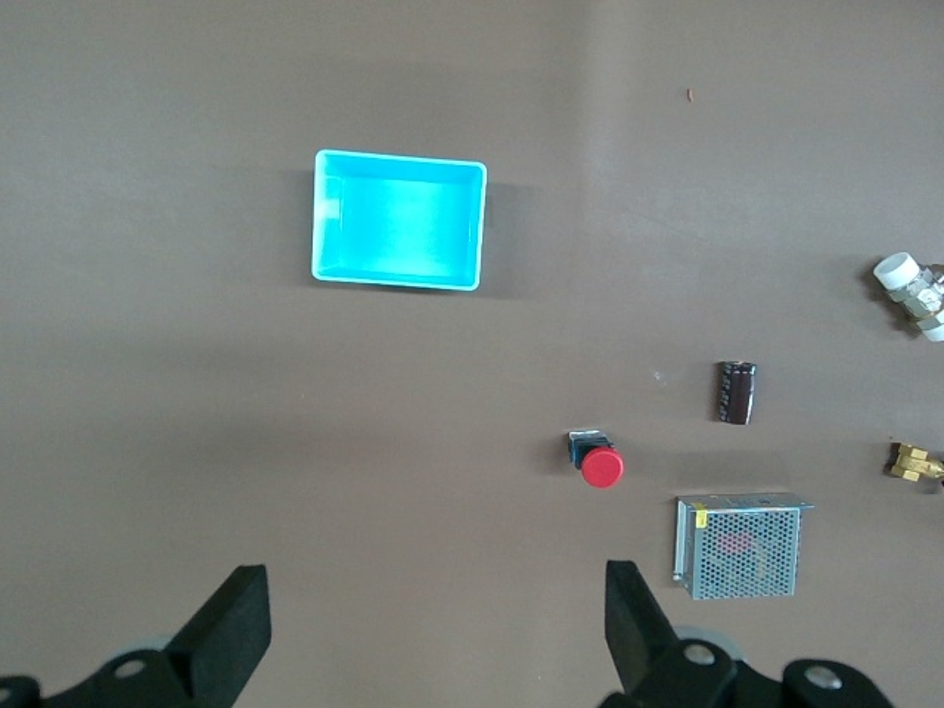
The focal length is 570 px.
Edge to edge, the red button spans 38 mm.
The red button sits 519 mm from the camera.
